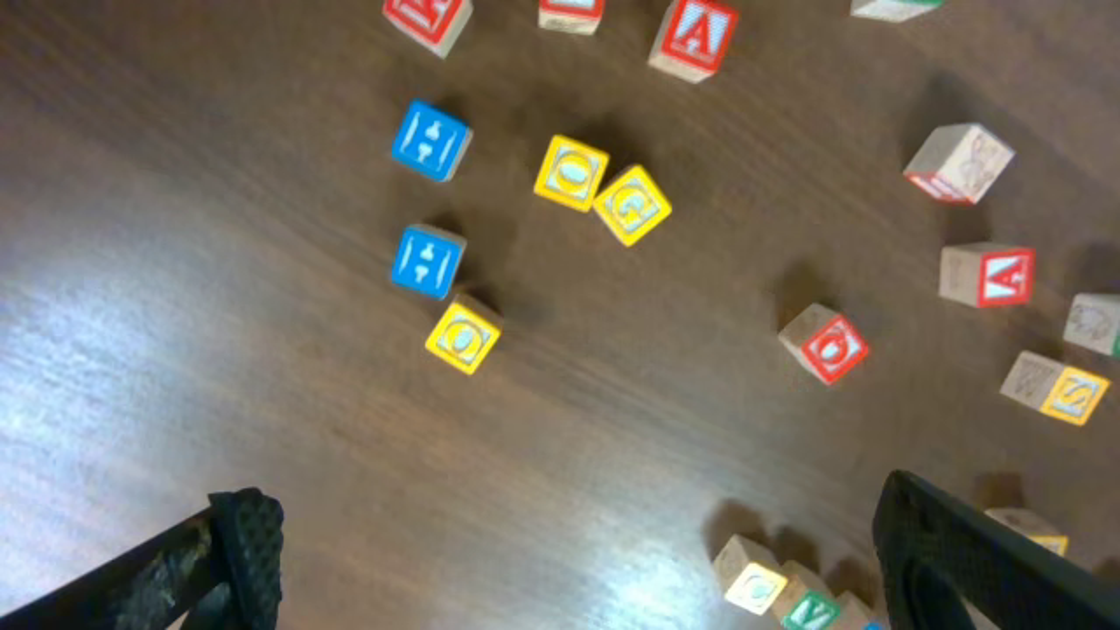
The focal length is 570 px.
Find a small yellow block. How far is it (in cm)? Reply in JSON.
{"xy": [573, 168], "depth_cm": 28.7}
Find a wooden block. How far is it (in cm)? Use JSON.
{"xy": [963, 158], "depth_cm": 29.4}
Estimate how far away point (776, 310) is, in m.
0.342
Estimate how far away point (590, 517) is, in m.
0.371
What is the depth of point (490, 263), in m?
0.328
